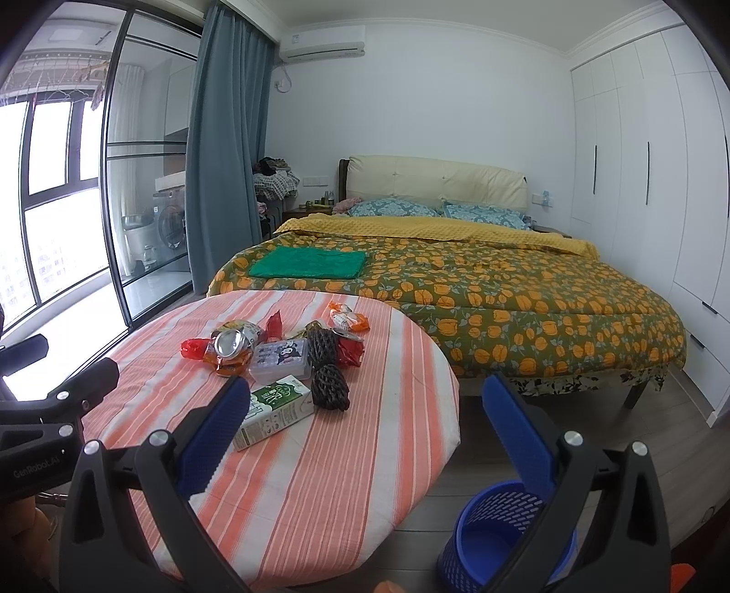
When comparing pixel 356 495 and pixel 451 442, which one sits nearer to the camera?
pixel 356 495

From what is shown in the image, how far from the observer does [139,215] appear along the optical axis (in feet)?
7.101

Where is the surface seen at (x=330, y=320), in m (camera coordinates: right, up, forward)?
(-0.072, -0.040, 0.593)

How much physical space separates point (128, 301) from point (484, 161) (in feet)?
10.226

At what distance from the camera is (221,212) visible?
1.780 meters

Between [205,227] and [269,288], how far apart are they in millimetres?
1338

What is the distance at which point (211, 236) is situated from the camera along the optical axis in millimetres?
1747

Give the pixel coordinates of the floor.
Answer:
(456, 479)

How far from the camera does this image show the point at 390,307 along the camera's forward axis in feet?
2.162

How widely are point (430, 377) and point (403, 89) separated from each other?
269.7cm

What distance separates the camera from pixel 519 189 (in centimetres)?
214.5

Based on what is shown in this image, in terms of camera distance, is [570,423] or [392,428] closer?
[392,428]

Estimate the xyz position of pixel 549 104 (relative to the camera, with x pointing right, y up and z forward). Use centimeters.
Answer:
(185.1, 197.3, 181.6)

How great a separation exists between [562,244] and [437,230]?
0.745 metres

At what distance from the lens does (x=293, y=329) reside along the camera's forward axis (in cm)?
56.0

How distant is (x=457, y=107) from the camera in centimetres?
206.4

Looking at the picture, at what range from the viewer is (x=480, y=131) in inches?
83.45

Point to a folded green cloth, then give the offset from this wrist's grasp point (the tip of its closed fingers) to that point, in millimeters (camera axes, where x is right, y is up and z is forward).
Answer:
(310, 263), offset (-178, 163, 786)

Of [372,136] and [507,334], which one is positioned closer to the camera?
[507,334]
